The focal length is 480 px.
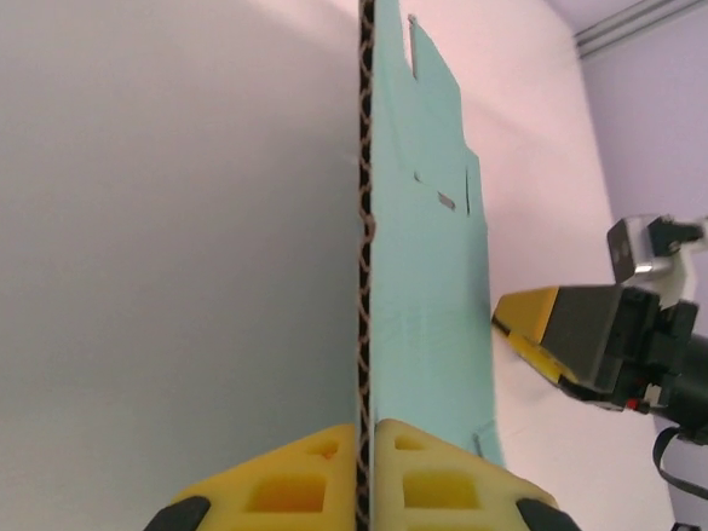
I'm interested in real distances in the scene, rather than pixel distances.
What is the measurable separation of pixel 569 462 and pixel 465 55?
365 mm

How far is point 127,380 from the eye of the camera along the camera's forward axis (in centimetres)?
16.4

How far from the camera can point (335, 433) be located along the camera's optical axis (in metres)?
0.084

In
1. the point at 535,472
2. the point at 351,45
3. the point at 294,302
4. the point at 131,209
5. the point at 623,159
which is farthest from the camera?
the point at 623,159

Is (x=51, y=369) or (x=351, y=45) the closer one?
(x=51, y=369)

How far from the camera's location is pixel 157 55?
0.197 meters

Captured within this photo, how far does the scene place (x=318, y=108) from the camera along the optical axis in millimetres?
262

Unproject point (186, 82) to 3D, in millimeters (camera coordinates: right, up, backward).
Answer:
(-72, 79, -205)

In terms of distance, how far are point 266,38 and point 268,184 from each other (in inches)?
3.17

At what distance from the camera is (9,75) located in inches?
6.16

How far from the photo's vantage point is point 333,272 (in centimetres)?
24.6

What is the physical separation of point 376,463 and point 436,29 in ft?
1.263

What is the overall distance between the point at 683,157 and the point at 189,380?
2.289ft

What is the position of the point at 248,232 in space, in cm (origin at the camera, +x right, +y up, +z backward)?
(-4.7, 1.5, -21.3)

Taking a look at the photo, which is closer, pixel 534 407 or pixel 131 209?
pixel 131 209

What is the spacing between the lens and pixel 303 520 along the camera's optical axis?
0.059m

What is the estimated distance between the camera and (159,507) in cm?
16.3

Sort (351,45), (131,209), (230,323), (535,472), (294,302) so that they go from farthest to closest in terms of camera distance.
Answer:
(535,472) → (351,45) → (294,302) → (230,323) → (131,209)

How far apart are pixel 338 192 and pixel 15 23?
0.151 metres

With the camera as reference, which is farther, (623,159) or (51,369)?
(623,159)

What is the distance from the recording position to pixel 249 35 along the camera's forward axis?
236 mm

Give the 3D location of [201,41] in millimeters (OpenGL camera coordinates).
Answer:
(-69, 101, -214)

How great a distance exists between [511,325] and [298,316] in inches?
6.18
